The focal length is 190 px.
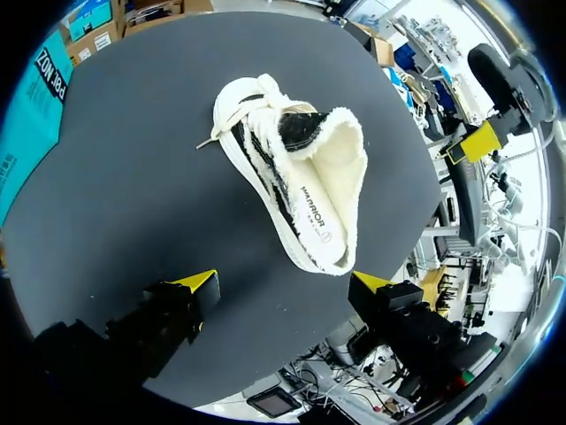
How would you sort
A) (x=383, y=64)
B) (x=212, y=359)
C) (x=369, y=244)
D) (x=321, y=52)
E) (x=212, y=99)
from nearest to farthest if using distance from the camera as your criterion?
(x=212, y=359)
(x=212, y=99)
(x=369, y=244)
(x=321, y=52)
(x=383, y=64)

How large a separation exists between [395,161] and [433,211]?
21.8 cm

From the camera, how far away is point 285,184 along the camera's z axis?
5.18 inches

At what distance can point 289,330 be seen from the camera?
0.691 ft

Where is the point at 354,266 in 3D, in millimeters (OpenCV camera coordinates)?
(105, 89, 261)

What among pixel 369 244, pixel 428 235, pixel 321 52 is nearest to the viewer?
pixel 369 244

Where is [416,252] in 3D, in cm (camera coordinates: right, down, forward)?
(123.1, 42.2, 139.1)

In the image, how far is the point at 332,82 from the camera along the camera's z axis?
302 mm

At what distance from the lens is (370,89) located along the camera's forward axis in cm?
35.8

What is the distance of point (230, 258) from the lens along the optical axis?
7.74 inches

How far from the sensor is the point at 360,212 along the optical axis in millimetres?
277

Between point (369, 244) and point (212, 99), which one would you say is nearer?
point (212, 99)

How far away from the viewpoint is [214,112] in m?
0.196

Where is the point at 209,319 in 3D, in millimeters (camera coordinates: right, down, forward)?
(-88, 129, 176)

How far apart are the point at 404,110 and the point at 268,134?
0.521m

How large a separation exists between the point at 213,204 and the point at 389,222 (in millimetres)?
293

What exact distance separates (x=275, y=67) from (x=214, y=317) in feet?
1.252

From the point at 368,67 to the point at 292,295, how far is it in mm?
589

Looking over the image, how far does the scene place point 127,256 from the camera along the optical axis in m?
0.149

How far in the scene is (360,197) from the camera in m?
0.281

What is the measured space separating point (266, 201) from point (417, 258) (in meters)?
1.820

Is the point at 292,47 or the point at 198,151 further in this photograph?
the point at 292,47
